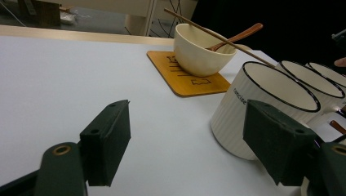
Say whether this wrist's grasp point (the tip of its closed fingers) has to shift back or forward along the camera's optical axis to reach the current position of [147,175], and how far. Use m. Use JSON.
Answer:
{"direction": "forward", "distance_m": 0.058}

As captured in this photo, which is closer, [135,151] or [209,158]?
[135,151]

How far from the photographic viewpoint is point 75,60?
27.0 centimetres

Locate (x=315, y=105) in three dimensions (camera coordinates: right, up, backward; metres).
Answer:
(0.151, -0.008, -0.184)

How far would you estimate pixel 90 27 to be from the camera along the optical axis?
1.86 meters

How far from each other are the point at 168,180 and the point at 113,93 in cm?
13.5

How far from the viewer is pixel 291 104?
0.16m

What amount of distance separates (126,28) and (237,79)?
2.12 metres

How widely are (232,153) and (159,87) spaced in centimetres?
14.3

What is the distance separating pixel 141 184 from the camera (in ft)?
0.53

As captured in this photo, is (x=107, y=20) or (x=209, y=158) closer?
(x=209, y=158)

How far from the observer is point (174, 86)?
11.38 inches

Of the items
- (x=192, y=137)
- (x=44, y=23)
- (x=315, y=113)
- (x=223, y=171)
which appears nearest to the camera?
(x=315, y=113)

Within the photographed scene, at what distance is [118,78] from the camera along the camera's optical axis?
0.882 feet

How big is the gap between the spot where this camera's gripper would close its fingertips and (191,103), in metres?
0.17

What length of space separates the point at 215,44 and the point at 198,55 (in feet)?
0.36

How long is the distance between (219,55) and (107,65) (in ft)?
0.60

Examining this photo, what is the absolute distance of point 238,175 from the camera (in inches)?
7.96

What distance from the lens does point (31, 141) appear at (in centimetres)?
16.1

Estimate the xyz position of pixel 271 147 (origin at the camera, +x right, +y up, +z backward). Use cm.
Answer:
(4.3, -2.2, -7.6)

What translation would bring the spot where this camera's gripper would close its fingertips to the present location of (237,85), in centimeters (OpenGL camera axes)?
(6.2, 2.1, -8.3)

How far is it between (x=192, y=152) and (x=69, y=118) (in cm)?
14.3

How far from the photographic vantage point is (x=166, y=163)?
7.31 inches

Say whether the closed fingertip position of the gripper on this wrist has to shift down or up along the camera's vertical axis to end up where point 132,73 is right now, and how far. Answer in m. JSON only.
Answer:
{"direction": "up", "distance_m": 0.046}

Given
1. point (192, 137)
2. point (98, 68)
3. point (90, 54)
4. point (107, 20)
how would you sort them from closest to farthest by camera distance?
point (192, 137), point (98, 68), point (90, 54), point (107, 20)

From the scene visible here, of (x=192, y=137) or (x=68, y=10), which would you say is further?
(x=68, y=10)

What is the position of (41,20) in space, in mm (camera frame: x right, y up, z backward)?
(-1131, 668, -1514)
